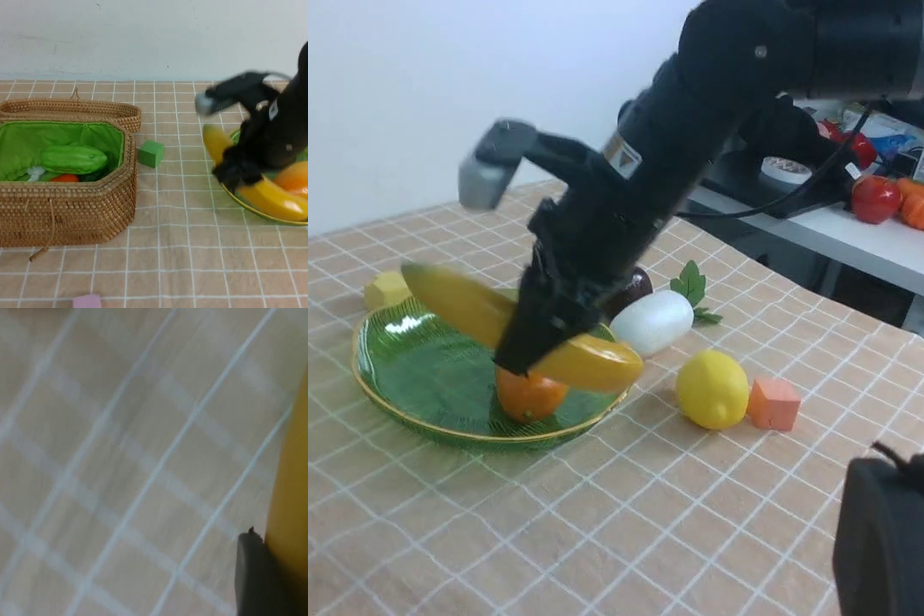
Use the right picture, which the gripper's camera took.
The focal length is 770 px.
Can you estimate how far the surface at (684, 67) is from the yellow cube located at (387, 289)?
A) 26 cm
B) 45 cm
C) 15 cm
D) 9 cm
Answer: B)
Am I right that the surface at (684, 67) is closer to the camera than the orange cube located at (775, 402), or not?
A) Yes
B) No
Answer: A)
What is the depth value of the yellow cube located at (387, 289)?
A) 75 cm
B) 252 cm
C) 138 cm
Answer: A)
